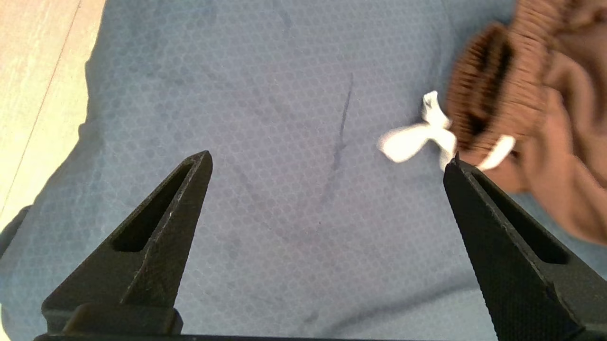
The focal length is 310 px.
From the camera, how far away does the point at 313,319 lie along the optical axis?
0.24m

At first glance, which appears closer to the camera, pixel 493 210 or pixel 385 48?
pixel 493 210

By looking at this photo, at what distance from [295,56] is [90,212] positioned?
18.2 centimetres

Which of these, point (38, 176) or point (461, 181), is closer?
point (461, 181)

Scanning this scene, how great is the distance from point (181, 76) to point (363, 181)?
0.16 meters

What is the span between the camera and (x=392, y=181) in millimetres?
258

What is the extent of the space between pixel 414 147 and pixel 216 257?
0.580ft

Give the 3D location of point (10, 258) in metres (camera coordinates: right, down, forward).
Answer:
(-0.205, 0.058, 0.210)

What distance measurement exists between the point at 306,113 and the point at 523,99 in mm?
167

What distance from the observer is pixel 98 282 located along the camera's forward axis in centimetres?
6.4

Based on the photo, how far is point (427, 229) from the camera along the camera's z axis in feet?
0.88

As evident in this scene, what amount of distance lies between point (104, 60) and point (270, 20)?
12.0 cm

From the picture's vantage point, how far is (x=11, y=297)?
0.21 meters

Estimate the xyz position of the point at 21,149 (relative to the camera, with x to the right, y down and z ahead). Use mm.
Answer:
(-639, -58, 677)

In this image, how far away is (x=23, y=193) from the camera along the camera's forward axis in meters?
0.67

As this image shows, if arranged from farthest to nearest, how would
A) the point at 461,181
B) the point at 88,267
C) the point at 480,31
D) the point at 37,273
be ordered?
1. the point at 480,31
2. the point at 37,273
3. the point at 461,181
4. the point at 88,267

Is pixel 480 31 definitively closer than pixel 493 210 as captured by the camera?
No

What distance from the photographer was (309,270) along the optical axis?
240mm

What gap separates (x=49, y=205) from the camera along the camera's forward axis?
0.21 meters

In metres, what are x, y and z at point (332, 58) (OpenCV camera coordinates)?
(0.021, -0.093, 0.242)

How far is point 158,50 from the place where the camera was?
0.21 metres

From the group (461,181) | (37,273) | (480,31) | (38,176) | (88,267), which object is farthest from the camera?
(38,176)
